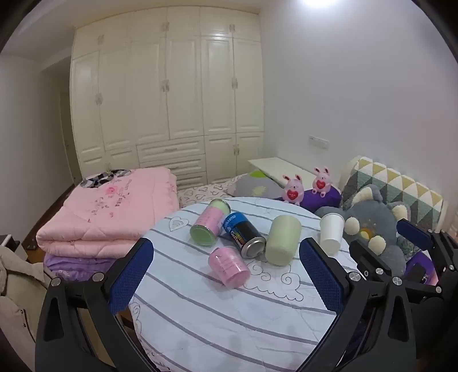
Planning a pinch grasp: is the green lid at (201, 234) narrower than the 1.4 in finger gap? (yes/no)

No

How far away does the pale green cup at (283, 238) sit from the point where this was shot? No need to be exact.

14 in

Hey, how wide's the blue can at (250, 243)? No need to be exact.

2 in

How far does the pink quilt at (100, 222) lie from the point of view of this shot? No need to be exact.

29 in

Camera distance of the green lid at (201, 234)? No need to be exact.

16 in

